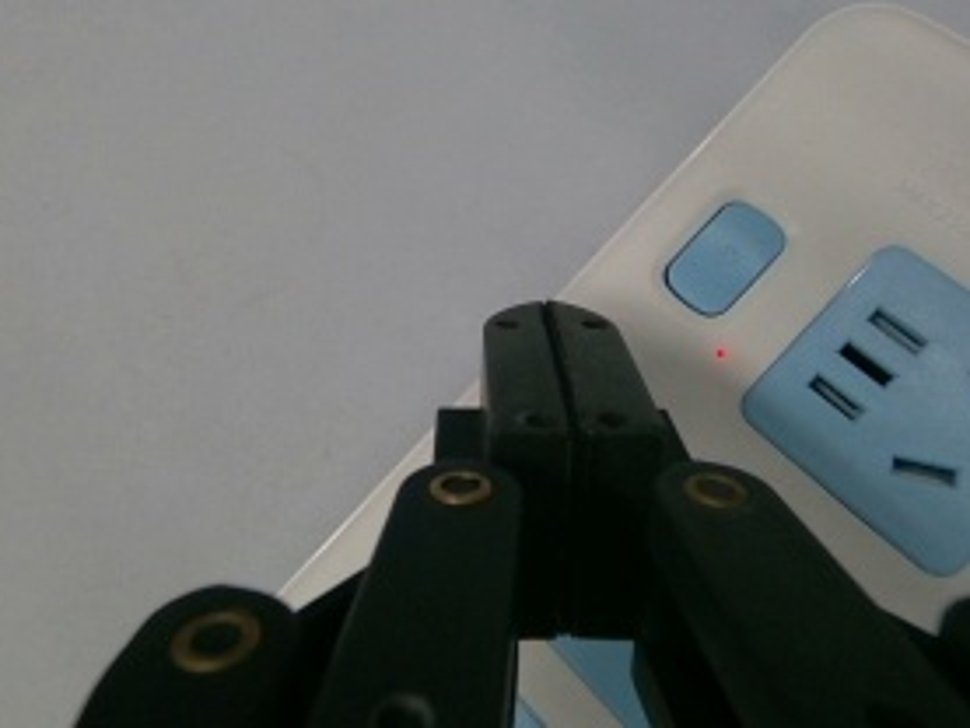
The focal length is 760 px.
Q1. Need the blue switch button's length. Report lengths in inches.
A1. 0.7

Q2. How far is the power strip at pixel (933, 292) to the tiny red light at pixel (723, 351)? Report lengths in inches.
A2. 1.2

Q3. Is the blue switch button's width under 1 inch? Yes or no?
A3. yes

